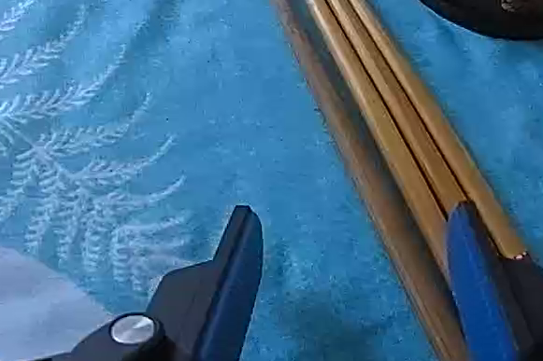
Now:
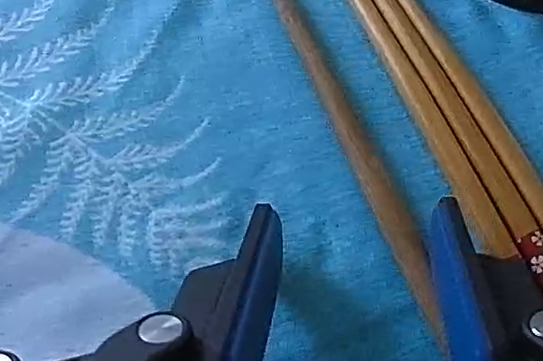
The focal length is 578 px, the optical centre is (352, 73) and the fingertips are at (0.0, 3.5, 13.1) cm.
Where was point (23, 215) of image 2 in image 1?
out of view
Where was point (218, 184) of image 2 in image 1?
[182, 202]
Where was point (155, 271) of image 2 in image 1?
[119, 288]
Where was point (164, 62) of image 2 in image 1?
[131, 77]
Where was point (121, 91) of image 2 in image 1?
[87, 106]
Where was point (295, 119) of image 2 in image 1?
[260, 138]
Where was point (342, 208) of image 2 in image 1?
[305, 229]
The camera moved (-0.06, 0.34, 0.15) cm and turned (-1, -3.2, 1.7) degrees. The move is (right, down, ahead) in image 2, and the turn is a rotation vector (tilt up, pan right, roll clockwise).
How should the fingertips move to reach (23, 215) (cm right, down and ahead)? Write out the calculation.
Match in image 1: out of view, so can't triangulate
Depth by eye ≈ 12.8 cm
Right of the camera ≈ -8.5 cm
Down from the camera ≈ 3.6 cm
From the fingertips = (right, down, depth) - fingertips = (-8.5, 3.6, 12.8) - (0.0, 3.5, 13.1) = (-8.5, 0.1, -0.3) cm
Between the fingers? no
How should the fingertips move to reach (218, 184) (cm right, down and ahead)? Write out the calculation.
Match in image 1: (182, 202)
Lens distortion: too large to triangulate
Depth by eye ≈ 14.0 cm
Right of the camera ≈ -3.4 cm
Down from the camera ≈ 2.8 cm
From the fingertips = (right, down, depth) - fingertips = (-3.4, 2.8, 14.0) - (0.0, 3.5, 13.1) = (-3.4, -0.7, 0.9) cm
Between the fingers? maybe
